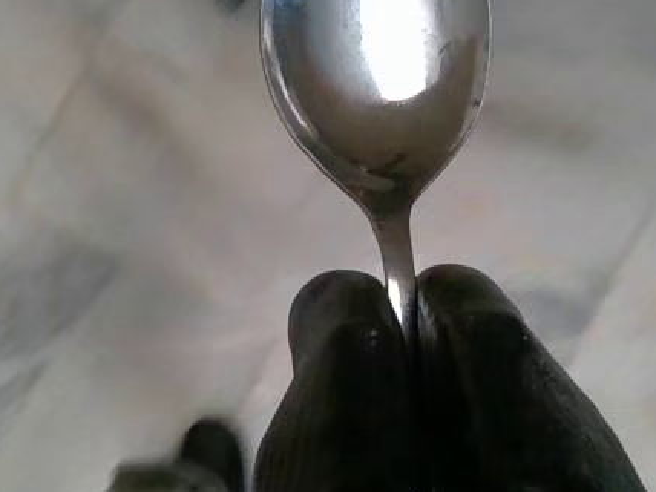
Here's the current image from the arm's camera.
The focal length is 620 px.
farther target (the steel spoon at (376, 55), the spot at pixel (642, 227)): The spot at pixel (642, 227).
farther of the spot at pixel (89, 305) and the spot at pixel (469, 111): The spot at pixel (89, 305).
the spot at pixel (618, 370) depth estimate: 66.7 centimetres.
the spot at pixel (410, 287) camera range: 9.0 centimetres.
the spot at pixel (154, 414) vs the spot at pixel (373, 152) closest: The spot at pixel (373, 152).
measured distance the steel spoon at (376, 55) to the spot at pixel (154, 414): 59.6 centimetres.
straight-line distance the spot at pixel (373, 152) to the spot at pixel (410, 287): 2.8 centimetres.
